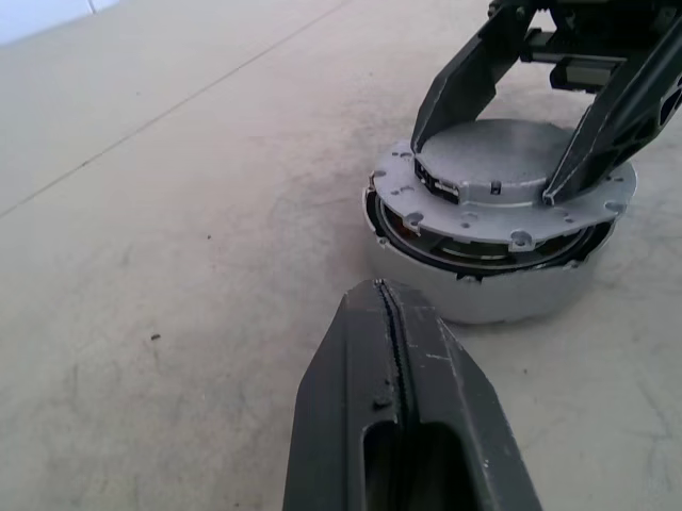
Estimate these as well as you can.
From where this photo was taken, how far away is the motor housing at [480, 293]? Use a full sentence.
The distance from the camera to the motor housing at [480, 293] is 12.7 cm.

From the point at [671, 291], how far is the motor housing at [480, 293]? Use a full sentence.
The 3D distance between the point at [671, 291] and the motor housing at [480, 293] comes to 6.8 cm.

Is the point at [238, 473] or the point at [18, 421] the nearer one? Use a full sentence.
Comparing how far the point at [238, 473] and the point at [18, 421] are from the camera, the nearer is the point at [238, 473].

The point at [106, 431] vs the point at [218, 293]: is the first one nearer the camera?
Yes

Along the viewing direction, how far away is the point at [37, 192]? Use a full sentence.
Seen from the camera, the point at [37, 192] lies at a depth of 24.3 cm.

What is the direct line distance between the point at [238, 473] and the point at [218, 293]? Use a full sentence.
Measured point to point, the point at [238, 473] and the point at [218, 293] are 6.9 cm apart.

What's the 3D distance the point at [37, 192] to the point at [195, 371]? Use a full sentence.
Measured point to point, the point at [37, 192] and the point at [195, 371] are 18.4 cm apart.

Can you estimate how far the point at [106, 431] is from the point at [18, 421]? Use a full sentence.
The point at [106, 431] lies at a distance from the point at [18, 421] of about 3.2 cm.

